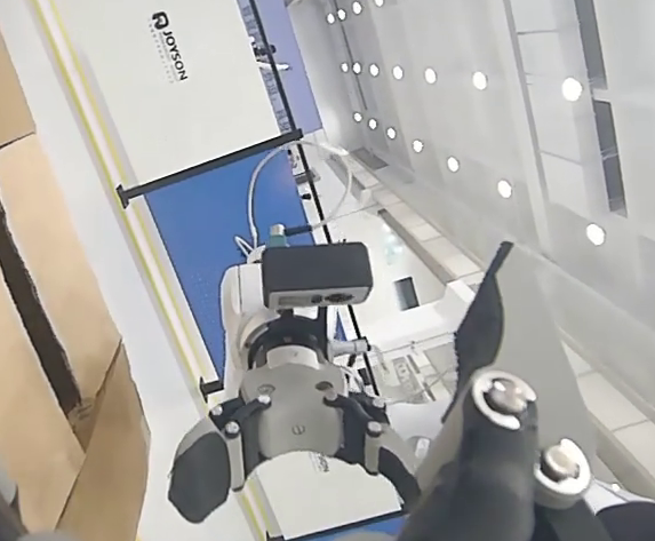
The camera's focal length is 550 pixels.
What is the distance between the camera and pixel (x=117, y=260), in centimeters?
~290.0 cm

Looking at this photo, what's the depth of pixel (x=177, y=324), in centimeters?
~355.6 cm

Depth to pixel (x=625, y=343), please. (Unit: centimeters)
~614.1 cm

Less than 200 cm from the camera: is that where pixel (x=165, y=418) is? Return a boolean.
False

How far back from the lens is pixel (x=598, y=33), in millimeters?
~5085 mm

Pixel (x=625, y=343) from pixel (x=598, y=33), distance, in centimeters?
~304.1 cm

